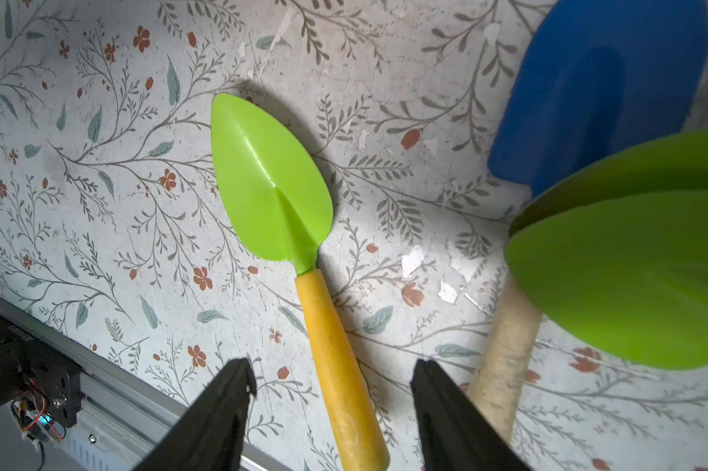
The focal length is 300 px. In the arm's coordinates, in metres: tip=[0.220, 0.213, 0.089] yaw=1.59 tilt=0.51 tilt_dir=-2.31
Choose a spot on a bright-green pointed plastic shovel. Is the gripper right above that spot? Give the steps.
Bright-green pointed plastic shovel: pixel (272, 189)
Going straight down, the gripper lands at: (389, 283)
Offset right in the picture ≈ -0.074 m
Offset up in the picture ≈ 0.049 m
Picture right, in the arm's axes = (cos(yaw), sin(yaw)) = (cos(1.59), sin(1.59)) = (-0.019, 1.000)
Picture up, in the arm's axes = (-sin(yaw), cos(yaw)) = (-1.000, -0.019)
Move = offset right × picture right + offset up × picture up = -0.074 × (-0.019, 1.000) + 0.049 × (-1.000, -0.019) = (-0.048, -0.075) m
Target = tip + move = (0.220, 0.213) + (-0.048, -0.075) = (0.172, 0.138) m
Distance to move = √((-0.048)² + (-0.075)²) = 0.089 m
Lined up (within 0.02 m)? 0.089 ≥ 0.02, so no
